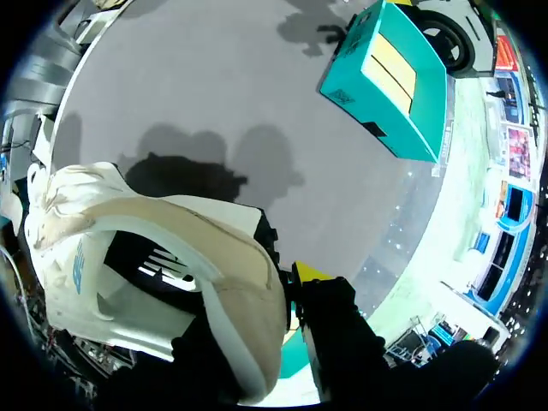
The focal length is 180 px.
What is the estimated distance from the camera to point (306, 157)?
36.1cm

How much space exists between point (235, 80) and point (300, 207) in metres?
0.290

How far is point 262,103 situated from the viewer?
31.2 cm

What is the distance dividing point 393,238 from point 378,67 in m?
0.530

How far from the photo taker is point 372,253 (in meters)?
0.485

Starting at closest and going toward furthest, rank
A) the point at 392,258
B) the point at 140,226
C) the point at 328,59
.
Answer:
1. the point at 140,226
2. the point at 328,59
3. the point at 392,258

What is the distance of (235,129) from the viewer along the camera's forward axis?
31.2cm

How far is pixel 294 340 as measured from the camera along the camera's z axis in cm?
45.9

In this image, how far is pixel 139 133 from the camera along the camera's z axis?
0.259 metres

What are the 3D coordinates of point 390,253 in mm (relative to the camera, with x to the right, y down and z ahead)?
(389, 192, 518)

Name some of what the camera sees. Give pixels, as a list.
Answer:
- shoe [163, 257]

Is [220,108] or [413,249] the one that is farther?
[413,249]

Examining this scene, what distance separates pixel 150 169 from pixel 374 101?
434 mm

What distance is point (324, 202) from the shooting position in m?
0.395

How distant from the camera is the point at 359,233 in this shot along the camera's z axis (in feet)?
1.469

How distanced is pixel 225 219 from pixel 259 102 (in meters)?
0.268

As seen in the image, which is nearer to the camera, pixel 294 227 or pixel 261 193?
pixel 261 193

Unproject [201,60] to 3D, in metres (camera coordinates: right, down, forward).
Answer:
(-0.149, -0.267, 0.257)
